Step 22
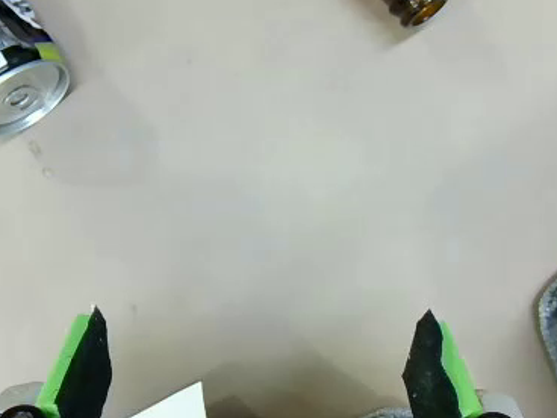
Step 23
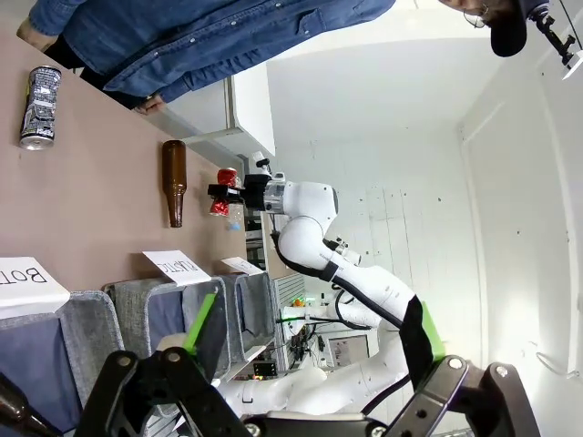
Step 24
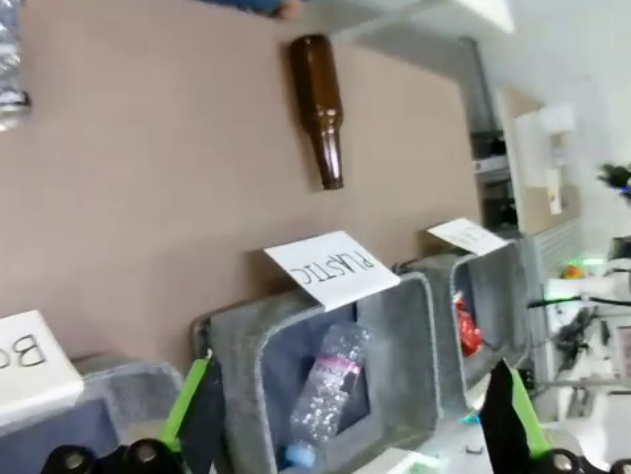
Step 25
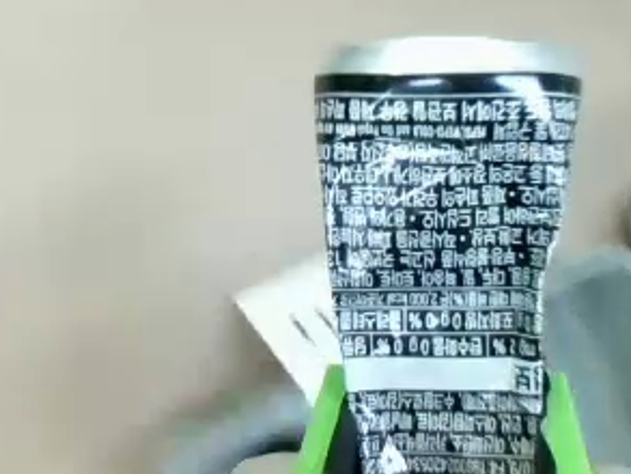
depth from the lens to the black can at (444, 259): 12.7 cm
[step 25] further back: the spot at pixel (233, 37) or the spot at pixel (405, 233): the spot at pixel (233, 37)
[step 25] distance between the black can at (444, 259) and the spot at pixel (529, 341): 2.0 cm
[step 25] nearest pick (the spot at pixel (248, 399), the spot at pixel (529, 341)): the spot at pixel (529, 341)
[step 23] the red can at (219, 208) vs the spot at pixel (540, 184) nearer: the red can at (219, 208)
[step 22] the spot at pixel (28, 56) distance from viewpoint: 21.1 cm
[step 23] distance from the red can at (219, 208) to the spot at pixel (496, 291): 310.3 cm
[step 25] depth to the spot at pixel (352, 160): 12.7 cm
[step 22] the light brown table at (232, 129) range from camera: 24.8 cm
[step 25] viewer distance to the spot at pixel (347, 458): 13.4 cm
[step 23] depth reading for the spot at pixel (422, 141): 342.1 cm
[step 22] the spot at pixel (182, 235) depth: 24.5 cm
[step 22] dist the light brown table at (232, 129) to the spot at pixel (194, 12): 6.2 cm
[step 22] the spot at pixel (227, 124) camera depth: 24.8 cm
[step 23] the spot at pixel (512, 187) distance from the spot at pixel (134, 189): 299.3 cm
